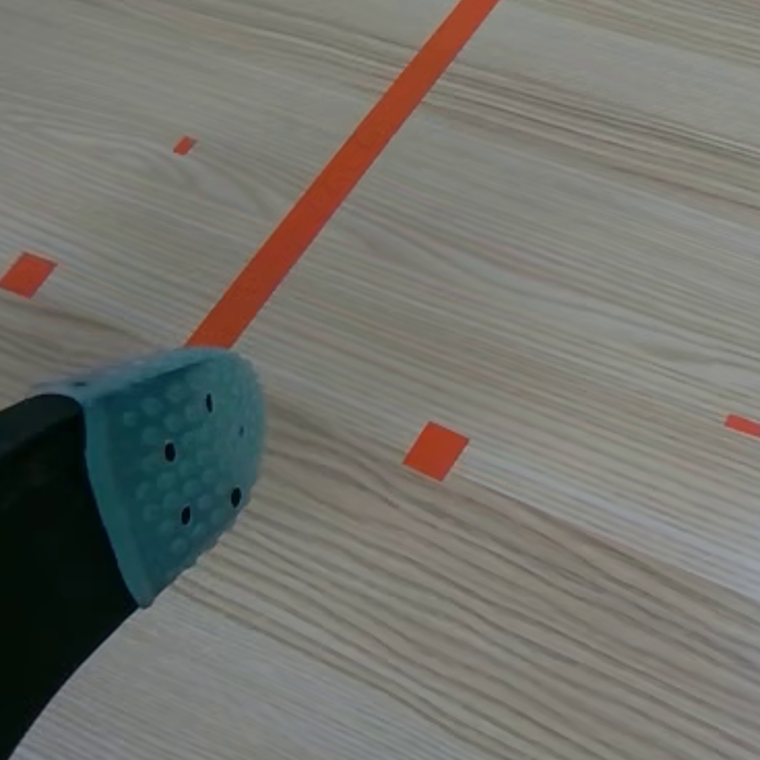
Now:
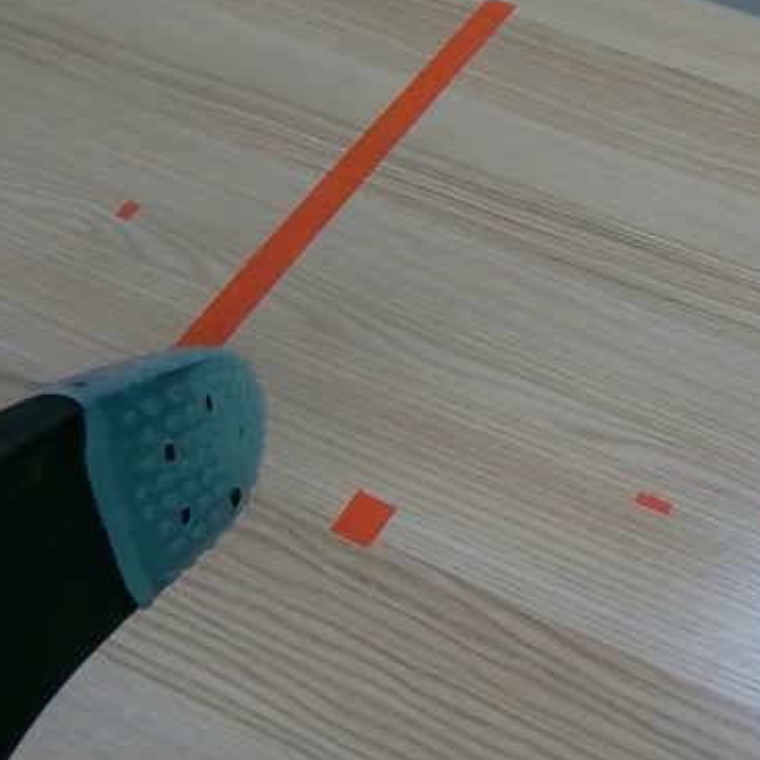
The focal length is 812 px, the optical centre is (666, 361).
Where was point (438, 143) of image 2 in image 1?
[496, 56]
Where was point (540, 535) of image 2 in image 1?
[622, 463]
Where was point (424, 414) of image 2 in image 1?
[494, 339]
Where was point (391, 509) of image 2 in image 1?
[464, 439]
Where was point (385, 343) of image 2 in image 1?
[450, 268]
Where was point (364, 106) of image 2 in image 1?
[417, 23]
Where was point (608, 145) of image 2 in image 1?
[677, 47]
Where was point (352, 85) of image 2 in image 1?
[403, 3]
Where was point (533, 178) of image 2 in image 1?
[598, 87]
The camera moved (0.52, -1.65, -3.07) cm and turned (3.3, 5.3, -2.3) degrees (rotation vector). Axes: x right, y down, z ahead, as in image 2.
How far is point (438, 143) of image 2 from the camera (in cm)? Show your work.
Match in image 1: (496, 56)
Lens distortion: small
Without the rotation = (496, 56) rotated by (-3.3, -5.3, 2.3) degrees = (432, 94)
Disparity in y = 94 - 143 = -49 px
Pixels from centre = 94 - 361 = -267 px
Depth = (focal length * move down - pixels from centre * move ahead) / disparity = (812 * (-1.65) - (-267) * (-3.07)) / (-49) = (-1339.8 - 819.69) / (-49) = -2159.49 / (-49) = 44.1 cm
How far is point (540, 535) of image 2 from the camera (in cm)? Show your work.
Match in image 1: (622, 463)
Lens distortion: small
Without the rotation = (622, 463) rotated by (-3.3, -5.3, 2.3) degrees = (540, 509)
Disparity in y = 509 - 535 = -26 px
Pixels from centre = 509 - 361 = 148 px
Depth = (focal length * move down - pixels from centre * move ahead) / disparity = (812 * (-1.65) - 148 * (-3.07)) / (-26) = (-1339.8 - (-454.36)) / (-26) = -885.44 / (-26) = 34.1 cm
